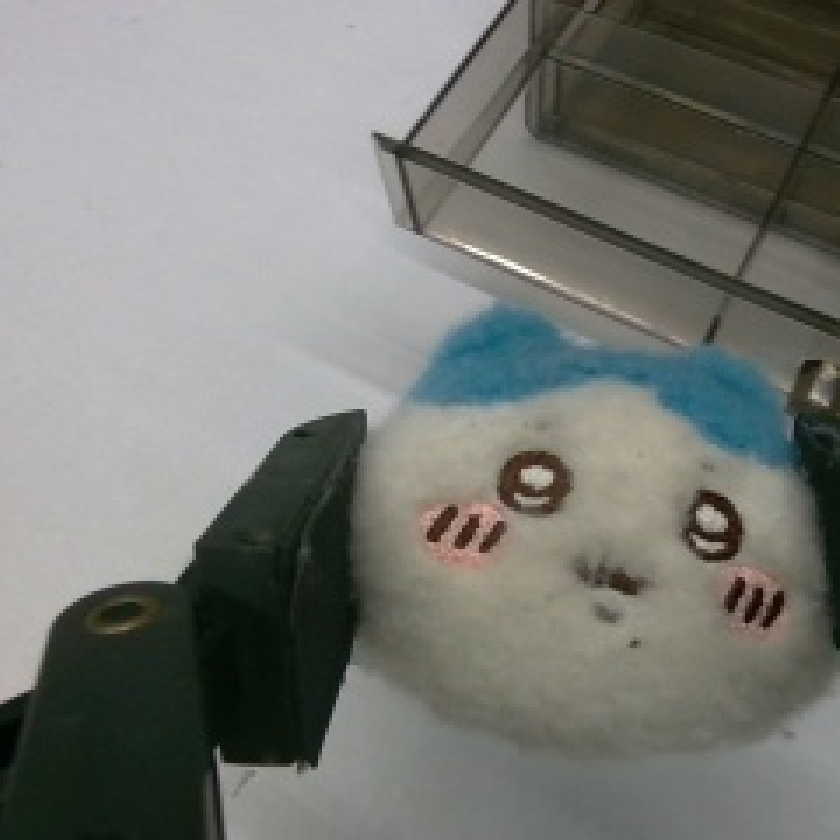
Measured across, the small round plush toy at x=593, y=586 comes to 5.3 centimeters.
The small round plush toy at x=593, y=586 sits 8.1 centimeters from the camera.
